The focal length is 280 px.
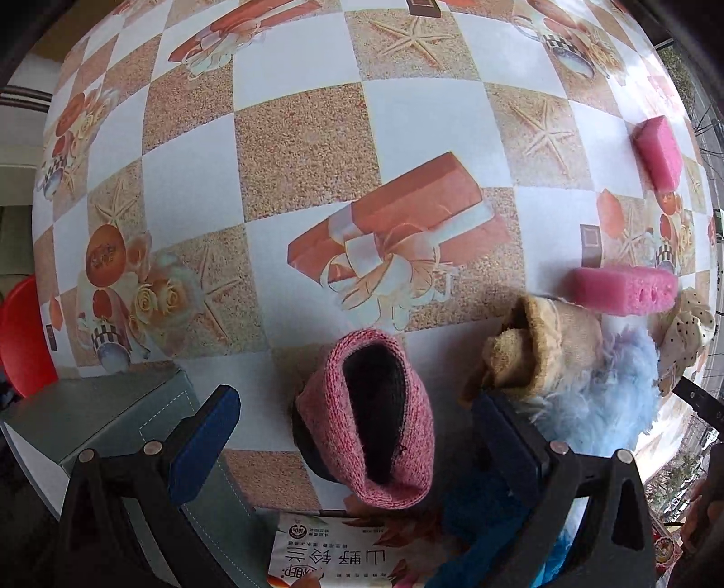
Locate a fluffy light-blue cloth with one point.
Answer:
[602, 398]

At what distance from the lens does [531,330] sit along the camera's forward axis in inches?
3.80

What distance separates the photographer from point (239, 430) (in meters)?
0.143

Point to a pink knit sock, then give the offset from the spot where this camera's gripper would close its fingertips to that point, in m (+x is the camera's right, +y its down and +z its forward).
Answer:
[385, 421], offset (0.010, 0.001, -0.048)

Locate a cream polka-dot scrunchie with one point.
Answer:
(686, 335)

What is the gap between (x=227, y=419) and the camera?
0.315ft

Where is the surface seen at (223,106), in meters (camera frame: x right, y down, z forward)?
(-0.069, -0.106, 0.105)

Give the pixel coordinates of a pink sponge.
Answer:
(627,290)

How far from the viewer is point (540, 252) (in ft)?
0.381

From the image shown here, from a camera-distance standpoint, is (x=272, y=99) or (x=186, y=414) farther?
(x=186, y=414)

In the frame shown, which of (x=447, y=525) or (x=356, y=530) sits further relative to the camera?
(x=356, y=530)

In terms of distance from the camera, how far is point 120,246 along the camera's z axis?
12.2cm

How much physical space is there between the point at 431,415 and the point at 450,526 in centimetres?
10.0

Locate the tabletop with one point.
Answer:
(290, 149)

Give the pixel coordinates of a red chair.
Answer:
(23, 339)

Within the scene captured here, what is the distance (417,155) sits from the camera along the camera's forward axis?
110 mm

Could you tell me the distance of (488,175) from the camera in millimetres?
110

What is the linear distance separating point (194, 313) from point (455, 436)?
158 millimetres

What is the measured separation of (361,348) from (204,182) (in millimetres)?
112

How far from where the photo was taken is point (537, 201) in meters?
0.111

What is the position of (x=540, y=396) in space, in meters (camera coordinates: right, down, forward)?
(0.075, 0.035, 0.090)

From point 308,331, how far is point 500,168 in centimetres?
12.2

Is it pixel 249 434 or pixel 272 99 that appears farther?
pixel 249 434
